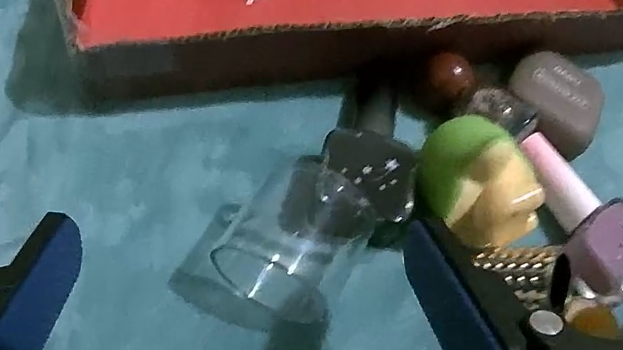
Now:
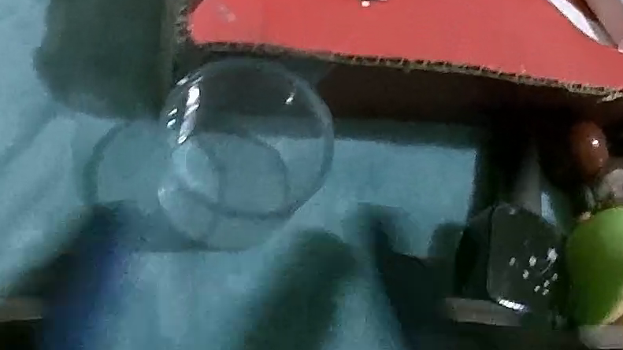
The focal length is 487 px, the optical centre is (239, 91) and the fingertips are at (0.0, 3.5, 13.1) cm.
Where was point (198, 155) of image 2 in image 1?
[112, 130]
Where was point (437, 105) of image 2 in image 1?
[309, 65]
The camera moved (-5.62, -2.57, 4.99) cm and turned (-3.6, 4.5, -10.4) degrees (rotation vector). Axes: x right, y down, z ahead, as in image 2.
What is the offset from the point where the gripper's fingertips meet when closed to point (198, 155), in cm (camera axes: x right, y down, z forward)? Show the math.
Same point in image 1: (112, 130)
Lens distortion: small
With the camera's turn undone = (112, 130) rotated by (3.6, -4.5, 10.4) degrees = (68, 72)
Parallax in x = 68 - 198 = -130 px
Pixels from centre = 68 - 239 = -171 px
Depth = (focal length * move right - pixels from centre * move ahead) / parallax = (487 * (-5.62) - (-171) * 4.99) / (-130) = (-2736.94 - (-853.29)) / (-130) = -1883.65 / (-130) = 14.5 cm
Right of the camera = (x - centre x) * depth / focal length = (198 - 239) * 14.5 / 487 = -1.2 cm
Down from the camera = (y - centre y) * depth / focal length = (155 - 91) * 14.5 / 487 = 1.9 cm
From the fingertips = (right, down, depth) - fingertips = (-1.2, 1.9, 14.5) - (0.0, 3.5, 13.1) = (-1.2, -1.6, 1.4) cm
If I closed now, would that point be between the fingertips? no
